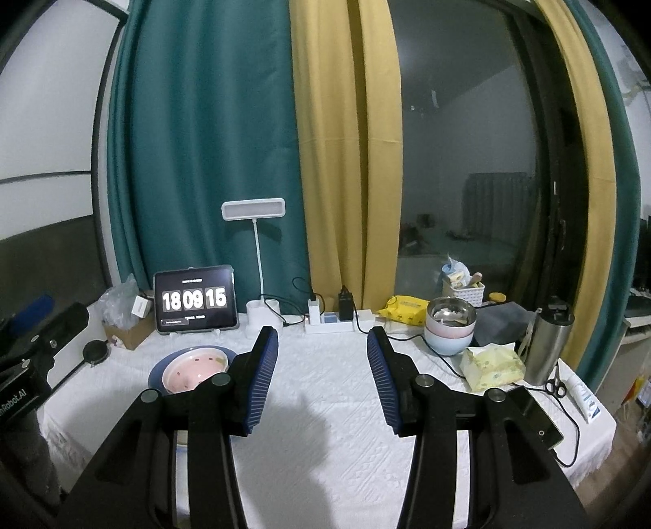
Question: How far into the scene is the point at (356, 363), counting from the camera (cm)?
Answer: about 51.4 centimeters

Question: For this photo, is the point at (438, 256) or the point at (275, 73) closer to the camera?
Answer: the point at (275, 73)

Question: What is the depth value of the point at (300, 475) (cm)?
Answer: about 25.6 centimeters

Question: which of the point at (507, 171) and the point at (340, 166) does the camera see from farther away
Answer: the point at (507, 171)

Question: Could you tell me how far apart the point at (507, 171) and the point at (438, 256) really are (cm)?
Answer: about 60.4 centimeters

